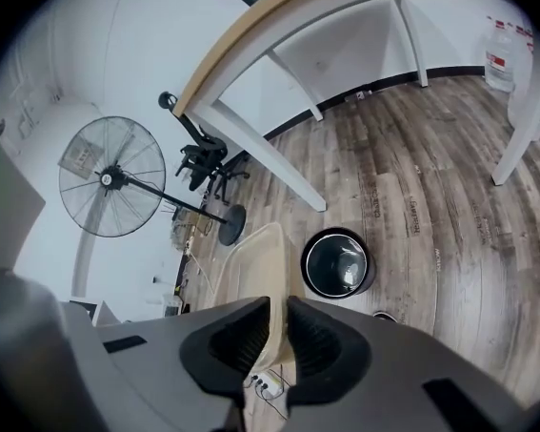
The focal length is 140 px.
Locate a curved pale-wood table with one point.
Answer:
(255, 48)

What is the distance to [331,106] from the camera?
1193 mm

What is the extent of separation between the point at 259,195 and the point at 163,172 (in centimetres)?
84.1

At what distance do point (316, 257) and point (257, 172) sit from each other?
1.322m

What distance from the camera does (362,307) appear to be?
0.498 m

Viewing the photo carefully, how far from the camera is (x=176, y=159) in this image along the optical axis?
223.0cm

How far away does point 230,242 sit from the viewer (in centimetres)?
138.4

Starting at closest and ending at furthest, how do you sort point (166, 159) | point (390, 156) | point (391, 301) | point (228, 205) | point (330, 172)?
1. point (391, 301)
2. point (390, 156)
3. point (330, 172)
4. point (228, 205)
5. point (166, 159)

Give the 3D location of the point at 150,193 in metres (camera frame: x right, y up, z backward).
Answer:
(-0.955, 0.197, -0.999)

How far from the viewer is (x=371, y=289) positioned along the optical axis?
507 millimetres

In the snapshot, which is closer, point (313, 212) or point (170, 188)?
point (313, 212)

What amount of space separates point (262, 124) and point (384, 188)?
1.508 m

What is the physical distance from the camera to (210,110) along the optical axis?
1.131 ft

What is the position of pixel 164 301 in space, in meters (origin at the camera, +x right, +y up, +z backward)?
(-1.598, -1.242, -1.706)

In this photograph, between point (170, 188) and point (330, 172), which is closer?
point (330, 172)

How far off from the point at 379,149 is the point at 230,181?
1.842m

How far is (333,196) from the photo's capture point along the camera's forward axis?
82.4cm

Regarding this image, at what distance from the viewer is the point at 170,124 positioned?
163.4cm
